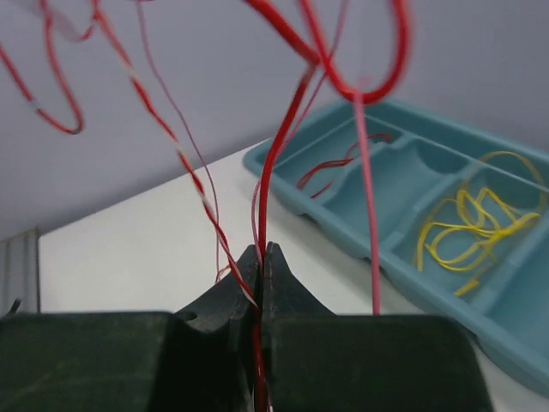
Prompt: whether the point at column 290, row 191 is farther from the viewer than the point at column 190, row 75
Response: no

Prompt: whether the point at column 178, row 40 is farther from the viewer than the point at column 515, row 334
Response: yes

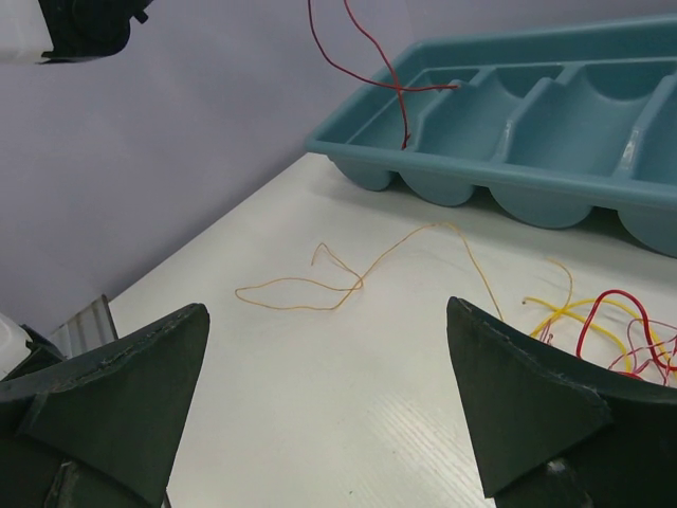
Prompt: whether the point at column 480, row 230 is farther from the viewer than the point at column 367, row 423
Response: yes

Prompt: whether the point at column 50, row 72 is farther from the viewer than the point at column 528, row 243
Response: yes

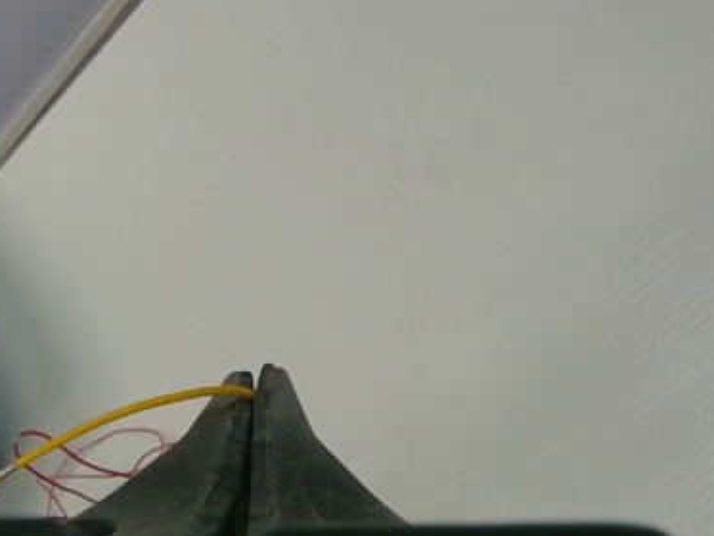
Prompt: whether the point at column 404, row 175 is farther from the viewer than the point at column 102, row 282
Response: no

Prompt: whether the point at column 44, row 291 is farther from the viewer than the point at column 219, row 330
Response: yes

